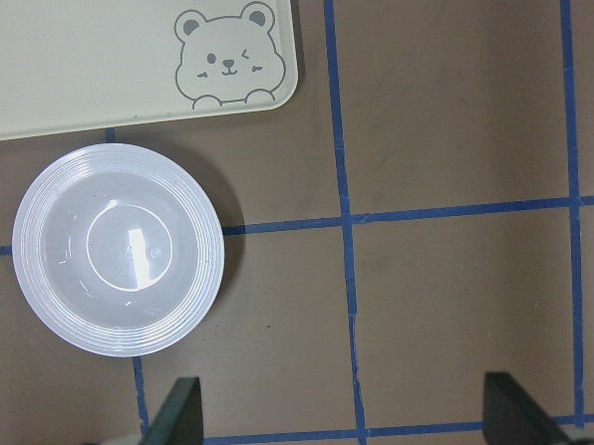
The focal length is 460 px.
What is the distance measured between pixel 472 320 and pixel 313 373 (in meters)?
0.183

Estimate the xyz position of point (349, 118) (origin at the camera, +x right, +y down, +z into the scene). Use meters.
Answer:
(0.055, -0.108, 0.483)

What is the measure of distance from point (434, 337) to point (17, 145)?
0.500 m

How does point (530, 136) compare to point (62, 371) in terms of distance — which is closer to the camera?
point (530, 136)

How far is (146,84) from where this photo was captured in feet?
1.609

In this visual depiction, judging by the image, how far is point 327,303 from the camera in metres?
0.504

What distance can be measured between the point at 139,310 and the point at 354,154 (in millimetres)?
285

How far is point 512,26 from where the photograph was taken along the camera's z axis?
1.519 feet

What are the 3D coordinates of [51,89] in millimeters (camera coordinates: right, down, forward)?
(-262, -143, 497)

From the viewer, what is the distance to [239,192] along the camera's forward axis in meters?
0.499

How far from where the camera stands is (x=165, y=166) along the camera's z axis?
46.9 cm

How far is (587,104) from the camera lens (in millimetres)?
466

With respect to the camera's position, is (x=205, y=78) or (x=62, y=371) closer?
(x=205, y=78)

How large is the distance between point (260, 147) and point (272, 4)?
14.7 centimetres

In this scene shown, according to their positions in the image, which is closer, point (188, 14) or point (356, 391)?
point (188, 14)

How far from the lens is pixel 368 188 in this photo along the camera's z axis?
48.9 cm

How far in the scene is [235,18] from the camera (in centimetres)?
47.8

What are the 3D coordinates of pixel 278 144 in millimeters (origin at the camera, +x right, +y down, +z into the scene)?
(-19, -82, 491)

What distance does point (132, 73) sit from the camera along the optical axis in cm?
49.0

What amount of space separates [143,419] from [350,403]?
23.6 centimetres

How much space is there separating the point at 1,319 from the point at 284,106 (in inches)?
15.77
